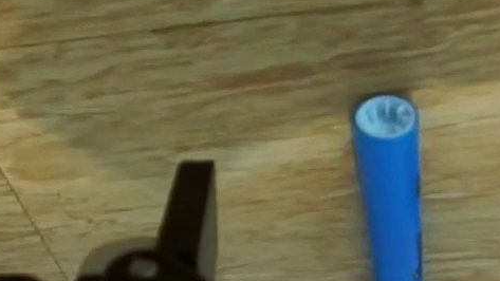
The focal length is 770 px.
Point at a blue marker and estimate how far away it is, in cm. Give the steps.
Location: (387, 212)
Edges: (364, 222), (419, 220)
Apparent span = √((419 - 364)² + (222 - 220)²) = 55 px
True span ≈ 1.7 cm
Distance from the camera = focal length × true span / apparent span = 770 × 1.7 / 55 = 23.8 cm
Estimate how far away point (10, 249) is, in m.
0.27
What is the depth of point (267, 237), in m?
0.27
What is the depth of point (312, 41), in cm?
20.6
